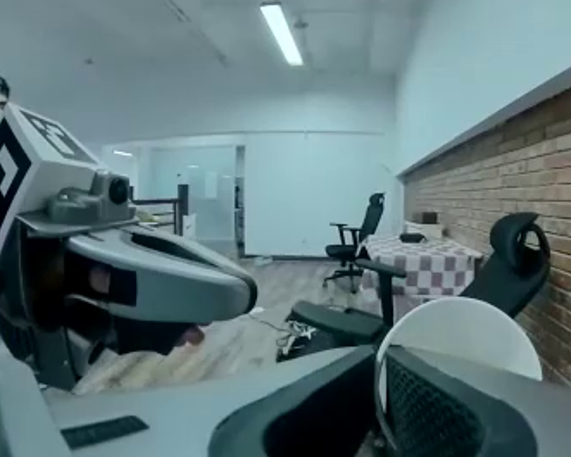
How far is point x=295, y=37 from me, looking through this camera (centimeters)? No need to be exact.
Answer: 270
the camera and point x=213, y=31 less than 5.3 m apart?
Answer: yes
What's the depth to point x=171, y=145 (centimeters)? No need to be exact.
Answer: 490
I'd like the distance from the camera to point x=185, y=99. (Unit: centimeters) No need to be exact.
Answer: 456
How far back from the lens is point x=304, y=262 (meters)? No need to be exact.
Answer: 4.22
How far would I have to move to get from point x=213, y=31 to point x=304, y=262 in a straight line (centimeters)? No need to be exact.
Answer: 369
